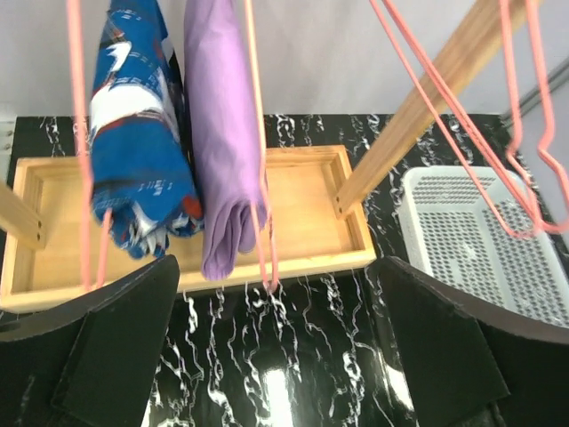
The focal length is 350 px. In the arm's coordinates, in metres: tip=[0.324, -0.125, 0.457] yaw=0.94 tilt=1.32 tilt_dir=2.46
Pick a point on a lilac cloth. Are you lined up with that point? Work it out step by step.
Lilac cloth: pixel (218, 75)
Spot straight below the gripper: (224, 350)
Offset right in the image ≈ -0.043 m
Offset up in the image ≈ 0.201 m
Image right, in the arm's axes = (cos(yaw), sin(yaw)) = (cos(0.94), sin(0.94)) = (0.590, 0.808)
Image up, in the arm's axes = (-sin(yaw), cos(yaw)) = (-0.808, 0.590)
Move = offset right · image right + offset up · image up = -0.043 · (0.590, 0.808) + 0.201 · (-0.808, 0.590) = (-0.188, 0.084) m
New position = tip + move = (0.324, -0.125) + (-0.188, 0.084) = (0.136, -0.041) m
Distance to move = √((-0.188)² + 0.084²) = 0.206 m
Lined up (within 0.02 m)? 0.206 ≥ 0.02, so no
